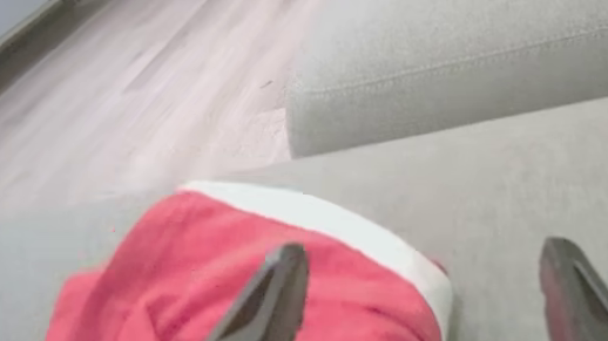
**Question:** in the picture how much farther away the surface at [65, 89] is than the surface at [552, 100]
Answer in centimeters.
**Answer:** 168.7 cm farther.

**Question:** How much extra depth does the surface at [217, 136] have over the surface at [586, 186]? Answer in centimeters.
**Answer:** Depth difference is 114.9 cm.

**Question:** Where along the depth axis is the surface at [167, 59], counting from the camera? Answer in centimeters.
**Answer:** I'd estimate 203.9 cm.

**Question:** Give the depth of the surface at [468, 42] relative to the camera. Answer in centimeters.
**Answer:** The depth is 54.1 cm.

